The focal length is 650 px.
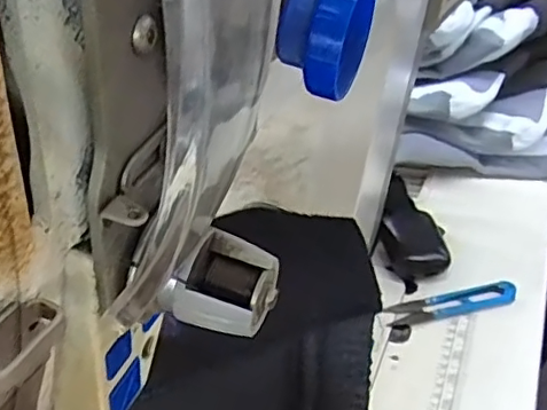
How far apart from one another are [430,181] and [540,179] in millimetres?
127

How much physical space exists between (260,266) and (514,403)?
422 mm

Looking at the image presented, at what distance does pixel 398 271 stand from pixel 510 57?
353 mm

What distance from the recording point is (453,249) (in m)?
0.641

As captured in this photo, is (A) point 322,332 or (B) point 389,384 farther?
(B) point 389,384

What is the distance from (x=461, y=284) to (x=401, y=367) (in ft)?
0.380

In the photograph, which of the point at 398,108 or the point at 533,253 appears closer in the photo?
the point at 533,253

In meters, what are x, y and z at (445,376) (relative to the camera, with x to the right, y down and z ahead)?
(0.137, 0.136, 0.521)

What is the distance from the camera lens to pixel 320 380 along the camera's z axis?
26.1 cm

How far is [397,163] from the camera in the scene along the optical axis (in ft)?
2.562

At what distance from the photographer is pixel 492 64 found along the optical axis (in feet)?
2.605

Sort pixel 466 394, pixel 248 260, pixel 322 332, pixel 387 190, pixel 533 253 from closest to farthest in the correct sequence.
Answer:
pixel 248 260, pixel 322 332, pixel 466 394, pixel 533 253, pixel 387 190

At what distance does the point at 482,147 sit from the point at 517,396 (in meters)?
0.351

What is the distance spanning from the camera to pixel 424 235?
2.115 feet

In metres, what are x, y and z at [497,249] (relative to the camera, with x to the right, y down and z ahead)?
(0.221, 0.044, 0.651)

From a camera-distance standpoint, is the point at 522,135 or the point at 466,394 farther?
the point at 522,135

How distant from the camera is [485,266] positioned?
61.6cm

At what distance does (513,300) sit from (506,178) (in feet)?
0.756

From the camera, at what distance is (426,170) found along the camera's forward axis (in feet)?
2.577

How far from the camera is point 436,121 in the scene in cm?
77.9

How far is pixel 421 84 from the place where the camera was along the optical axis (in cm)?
81.5

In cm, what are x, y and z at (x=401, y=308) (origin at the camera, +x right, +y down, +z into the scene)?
(11.4, 9.2, 58.3)

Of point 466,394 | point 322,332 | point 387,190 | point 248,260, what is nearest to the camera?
point 248,260
